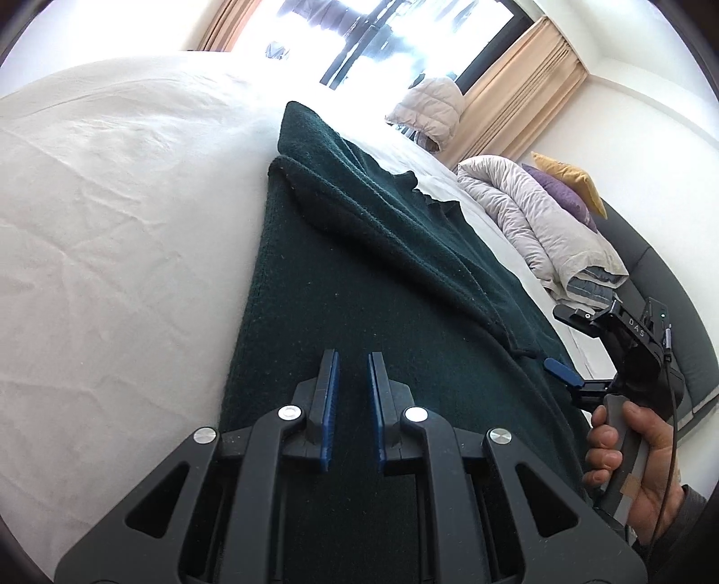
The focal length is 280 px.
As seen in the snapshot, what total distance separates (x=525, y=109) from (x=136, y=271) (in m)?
3.034

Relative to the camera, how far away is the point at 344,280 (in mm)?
160

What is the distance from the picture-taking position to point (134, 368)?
6.9 centimetres

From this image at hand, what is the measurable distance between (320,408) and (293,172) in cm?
14.1

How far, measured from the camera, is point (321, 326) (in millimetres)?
131

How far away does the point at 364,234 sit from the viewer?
0.172m

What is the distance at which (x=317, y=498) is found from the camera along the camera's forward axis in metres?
0.076

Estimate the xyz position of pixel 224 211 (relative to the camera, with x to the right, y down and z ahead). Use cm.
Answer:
(-7.3, -4.7, 14.5)

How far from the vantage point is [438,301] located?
20.3cm

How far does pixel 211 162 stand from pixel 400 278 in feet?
0.517

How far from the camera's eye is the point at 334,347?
12.8cm

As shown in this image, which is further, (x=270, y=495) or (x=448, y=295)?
(x=448, y=295)

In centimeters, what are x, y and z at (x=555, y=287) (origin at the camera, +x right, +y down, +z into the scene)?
(83.7, -2.7, 91.8)

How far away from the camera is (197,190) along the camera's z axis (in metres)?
0.138

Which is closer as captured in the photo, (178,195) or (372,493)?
(372,493)

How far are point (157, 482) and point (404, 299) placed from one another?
16.7 centimetres

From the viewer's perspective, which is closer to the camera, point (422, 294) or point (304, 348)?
point (304, 348)

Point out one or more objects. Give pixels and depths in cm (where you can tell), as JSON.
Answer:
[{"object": "white bed", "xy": [113, 225]}, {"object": "dark green sweater", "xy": [360, 288], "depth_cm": 16.4}, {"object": "rumpled grey duvet", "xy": [539, 225], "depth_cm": 98.2}, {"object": "puffy jacket", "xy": [427, 108], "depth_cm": 176.8}]
